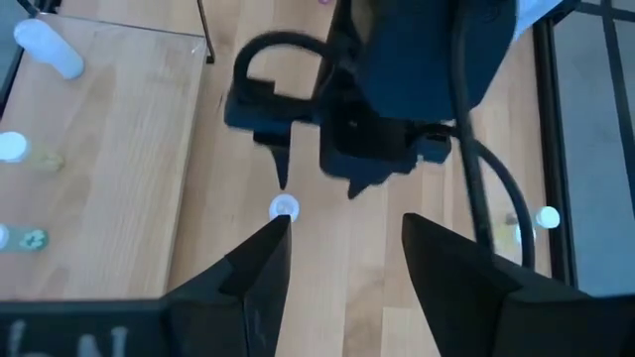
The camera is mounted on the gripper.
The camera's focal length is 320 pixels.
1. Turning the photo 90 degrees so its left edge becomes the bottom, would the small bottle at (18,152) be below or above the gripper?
Below.
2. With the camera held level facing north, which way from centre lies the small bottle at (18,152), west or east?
West.
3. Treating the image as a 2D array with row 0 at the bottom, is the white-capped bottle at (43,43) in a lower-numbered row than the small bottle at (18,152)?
No.
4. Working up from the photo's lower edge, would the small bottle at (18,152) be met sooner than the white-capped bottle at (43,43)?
Yes.
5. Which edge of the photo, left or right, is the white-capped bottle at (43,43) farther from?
Right.
